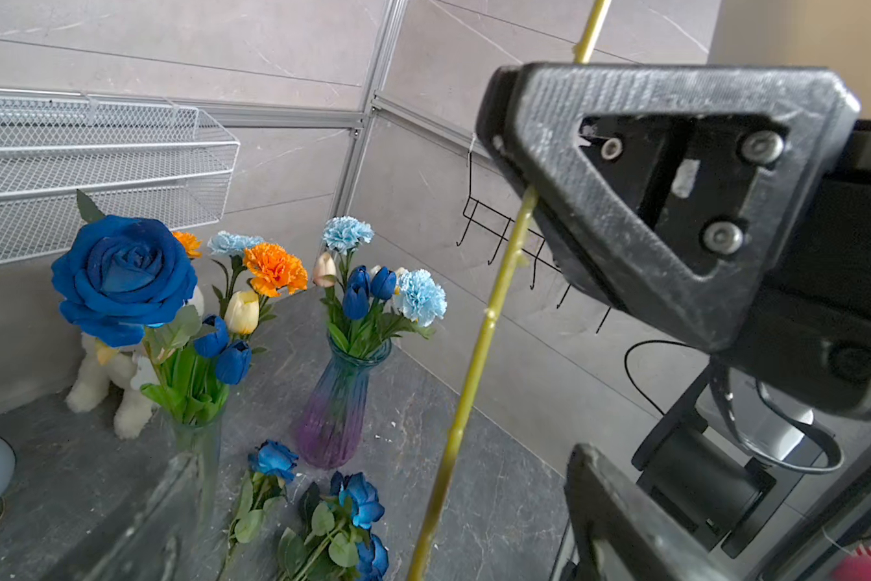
### What would you say the width of the deep blue rose located at (122, 278) is? Use a full sentence.
Measured across, the deep blue rose located at (122, 278) comes to 0.067 m.

### For this photo, is the deep blue rose located at (122, 278) or the plush toy located at (122, 367) closer to the camera? Use a full sentence.
In this photo, of the deep blue rose located at (122, 278) and the plush toy located at (122, 367), the one closer to the camera is the deep blue rose.

### How far is the purple vase from me, looking through this camera? Use a full sentence.
The image puts the purple vase at a depth of 0.681 m.

